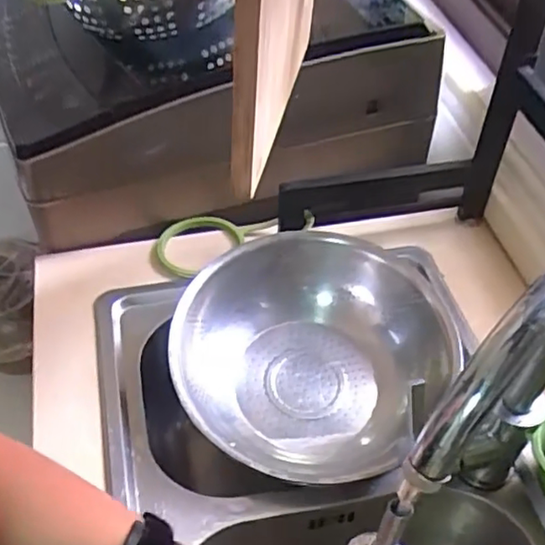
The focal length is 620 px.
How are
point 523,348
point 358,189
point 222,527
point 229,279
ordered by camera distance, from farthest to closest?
point 358,189 → point 229,279 → point 222,527 → point 523,348

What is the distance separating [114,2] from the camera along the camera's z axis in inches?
30.56

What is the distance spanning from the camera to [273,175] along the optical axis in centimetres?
84.4

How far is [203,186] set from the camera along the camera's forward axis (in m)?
0.818

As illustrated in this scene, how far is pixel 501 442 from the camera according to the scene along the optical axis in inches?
21.23

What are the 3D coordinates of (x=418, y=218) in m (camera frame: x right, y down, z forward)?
(0.188, -0.064, 0.850)

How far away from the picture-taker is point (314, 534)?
1.932 feet

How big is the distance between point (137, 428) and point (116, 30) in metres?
0.494

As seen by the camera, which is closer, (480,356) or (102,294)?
(480,356)

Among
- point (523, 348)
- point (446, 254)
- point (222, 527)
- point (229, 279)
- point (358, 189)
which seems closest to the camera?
point (523, 348)

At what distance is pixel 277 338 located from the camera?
0.741m

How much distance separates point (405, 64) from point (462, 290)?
0.316m

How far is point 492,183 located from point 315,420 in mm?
382

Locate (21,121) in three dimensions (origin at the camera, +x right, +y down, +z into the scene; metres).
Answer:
(-0.339, -0.196, 0.866)

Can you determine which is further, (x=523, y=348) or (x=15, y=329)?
(x=15, y=329)

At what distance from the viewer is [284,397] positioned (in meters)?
0.701

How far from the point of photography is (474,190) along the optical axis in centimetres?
83.6

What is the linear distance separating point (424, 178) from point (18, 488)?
62.0 cm

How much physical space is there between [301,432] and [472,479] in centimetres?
18.5

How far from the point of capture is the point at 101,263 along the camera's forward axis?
80.7 centimetres

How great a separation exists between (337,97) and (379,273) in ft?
0.812

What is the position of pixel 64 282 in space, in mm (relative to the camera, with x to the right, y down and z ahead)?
(-265, 16, 786)

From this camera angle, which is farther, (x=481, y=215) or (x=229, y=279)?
(x=481, y=215)
